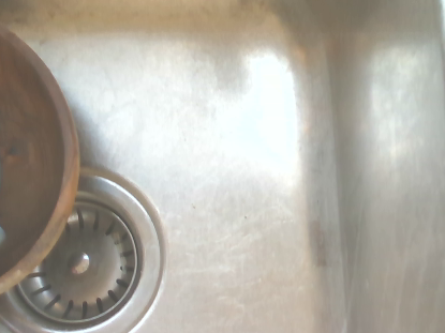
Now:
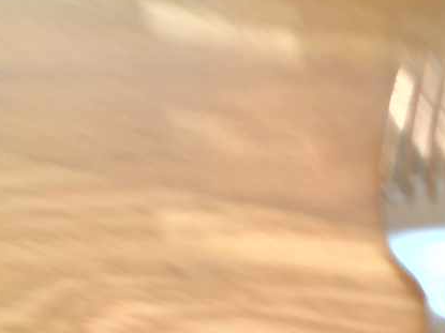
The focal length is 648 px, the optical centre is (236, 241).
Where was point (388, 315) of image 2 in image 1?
out of view
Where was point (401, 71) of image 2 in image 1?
out of view
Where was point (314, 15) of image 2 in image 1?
out of view
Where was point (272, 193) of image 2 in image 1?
out of view
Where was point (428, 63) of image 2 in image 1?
out of view
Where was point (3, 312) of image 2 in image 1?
out of view
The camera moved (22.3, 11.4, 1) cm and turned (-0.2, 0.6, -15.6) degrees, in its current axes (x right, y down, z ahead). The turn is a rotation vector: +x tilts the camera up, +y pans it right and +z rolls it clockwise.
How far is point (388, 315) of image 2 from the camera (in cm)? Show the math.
Same point in image 1: out of view, so can't triangulate
Depth by eye ≈ 19.4 cm
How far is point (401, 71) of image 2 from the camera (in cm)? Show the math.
Same point in image 1: out of view, so can't triangulate
Depth by eye ≈ 20.2 cm
